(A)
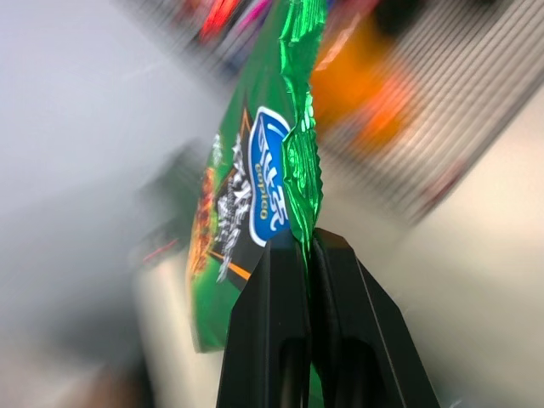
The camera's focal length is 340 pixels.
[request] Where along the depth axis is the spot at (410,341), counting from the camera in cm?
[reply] 6.2
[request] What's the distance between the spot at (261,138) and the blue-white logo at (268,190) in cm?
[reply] 2.3
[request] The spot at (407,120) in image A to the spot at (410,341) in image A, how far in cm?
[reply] 31.2
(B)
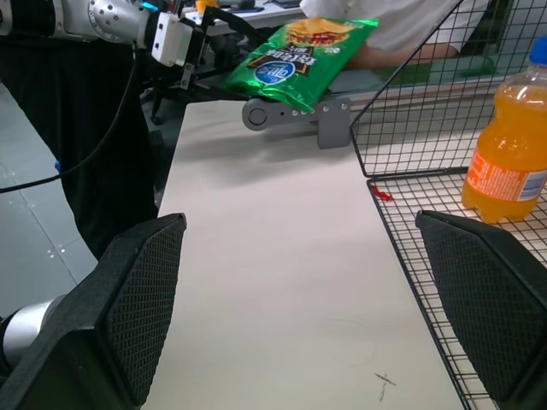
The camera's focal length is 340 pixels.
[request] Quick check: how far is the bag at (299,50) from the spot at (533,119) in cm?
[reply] 28.4
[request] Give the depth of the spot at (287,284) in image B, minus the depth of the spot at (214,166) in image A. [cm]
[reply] 9.1
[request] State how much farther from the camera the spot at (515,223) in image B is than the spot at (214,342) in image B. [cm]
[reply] 7.0
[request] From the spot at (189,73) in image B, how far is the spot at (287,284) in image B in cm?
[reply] 26.6
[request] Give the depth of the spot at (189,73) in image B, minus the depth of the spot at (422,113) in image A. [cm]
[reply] 6.0
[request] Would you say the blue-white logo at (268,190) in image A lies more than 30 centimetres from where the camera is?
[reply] No.
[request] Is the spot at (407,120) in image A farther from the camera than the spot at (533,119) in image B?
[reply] Yes.
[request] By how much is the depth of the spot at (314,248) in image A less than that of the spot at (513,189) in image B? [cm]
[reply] 20.5
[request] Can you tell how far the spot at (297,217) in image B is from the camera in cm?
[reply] 34.8
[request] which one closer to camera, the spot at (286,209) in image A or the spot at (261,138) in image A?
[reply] spot at (286,209) in image A
